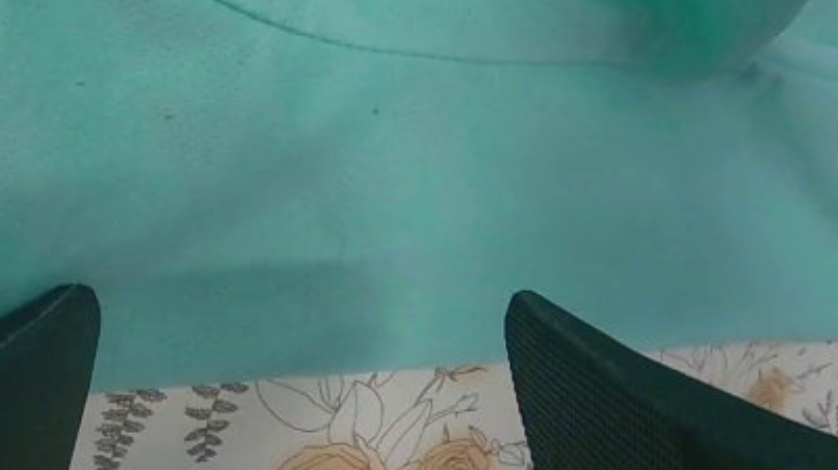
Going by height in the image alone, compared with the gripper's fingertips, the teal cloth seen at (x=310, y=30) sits higher.
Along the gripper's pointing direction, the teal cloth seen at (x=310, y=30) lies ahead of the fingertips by 4.2 cm.
